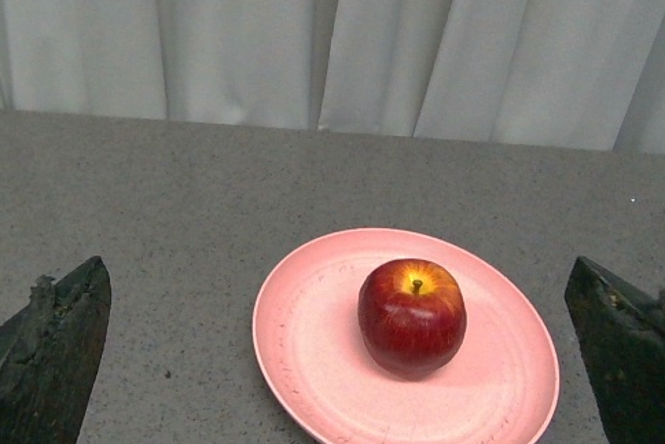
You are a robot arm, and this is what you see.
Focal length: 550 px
Does the apple stretch wider than 0.1 meters? Write 1 for yes and 0 for no.
0

